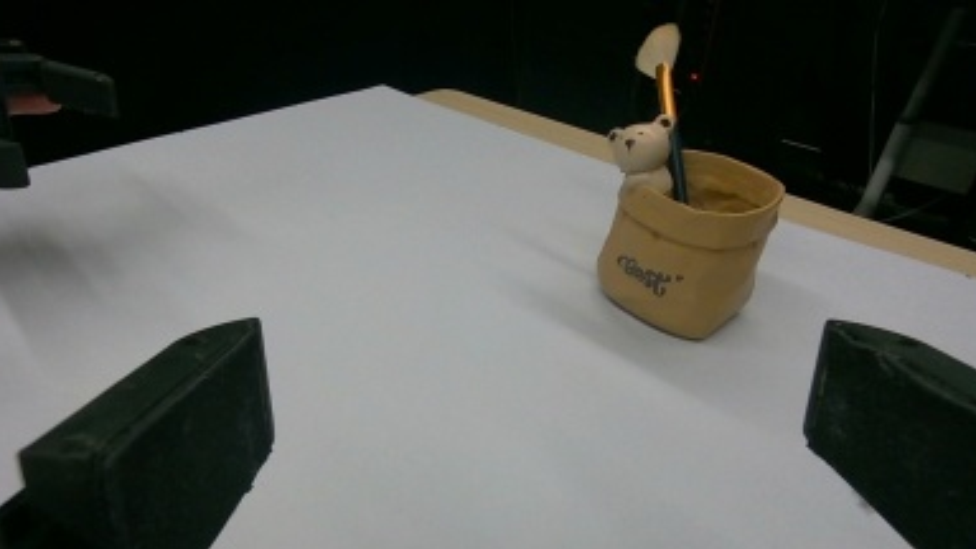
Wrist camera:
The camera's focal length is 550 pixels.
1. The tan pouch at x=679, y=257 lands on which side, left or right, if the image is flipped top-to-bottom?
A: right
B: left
A
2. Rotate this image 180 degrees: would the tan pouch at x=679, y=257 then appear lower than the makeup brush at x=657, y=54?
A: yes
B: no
B
